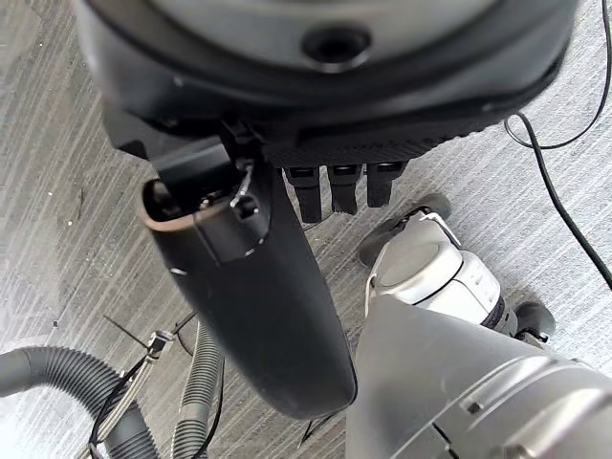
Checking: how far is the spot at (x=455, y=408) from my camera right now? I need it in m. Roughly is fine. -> Approximately 0.16 m.
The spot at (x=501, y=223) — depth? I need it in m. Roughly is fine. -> That's 0.55 m.
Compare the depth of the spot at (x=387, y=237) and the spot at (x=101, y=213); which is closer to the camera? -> Going with the spot at (x=387, y=237).
